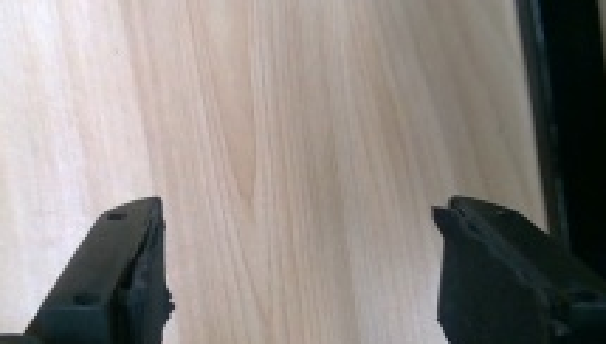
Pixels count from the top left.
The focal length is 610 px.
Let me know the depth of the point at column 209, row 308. Seen from the camera, the point at column 209, row 308 lies at a depth of 25.5 cm.
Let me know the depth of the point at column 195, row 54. Seen from the camera, the point at column 195, row 54 lies at a depth of 25.6 cm.
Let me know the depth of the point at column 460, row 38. Seen from the camera, the point at column 460, row 38 lies at a depth of 26.8 cm.
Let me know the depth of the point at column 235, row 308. Seen from the camera, the point at column 235, row 308 lies at a depth of 25.6 cm.
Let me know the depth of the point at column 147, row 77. Seen from the camera, the point at column 147, row 77 lies at a depth of 25.4 cm.
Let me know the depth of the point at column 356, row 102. Seen from the camera, the point at column 356, row 102 lies at a depth of 26.2 cm.
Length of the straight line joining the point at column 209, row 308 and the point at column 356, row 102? The point at column 209, row 308 and the point at column 356, row 102 are 10.7 cm apart.
